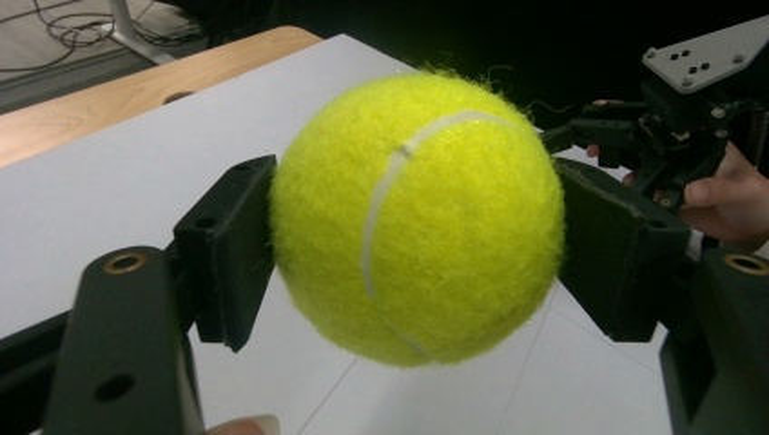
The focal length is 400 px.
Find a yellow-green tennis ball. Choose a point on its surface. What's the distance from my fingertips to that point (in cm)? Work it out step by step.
Where the fingertips would meet: pixel (401, 200), depth: about 10.8 cm
Yellow-green tennis ball: pixel (418, 196), depth: about 7.5 cm
Forward = object depth - fingertip depth = 7.5 - 10.8 = -3.3 cm
Right of the fingertips: about 0.2 cm
Down from the fingertips: about 0.1 cm
Total distance = sqrt(forward^2 + right^2 + down^2) = sqrt((-3.3)^2 + 0.2^2 + 0.1^2) = 3.3 cm
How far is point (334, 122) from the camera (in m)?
0.085
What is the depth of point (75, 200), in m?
0.287
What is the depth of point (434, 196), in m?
0.075
